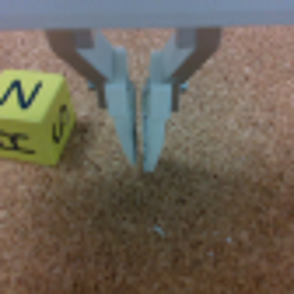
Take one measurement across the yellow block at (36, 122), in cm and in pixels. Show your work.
True size: about 4.7 cm
Endpoints: (36, 71), (36, 162)
Size in the image = 162 - 71 = 91 px
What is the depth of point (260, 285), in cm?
15.5
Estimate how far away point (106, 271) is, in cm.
16.0
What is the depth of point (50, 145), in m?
0.186
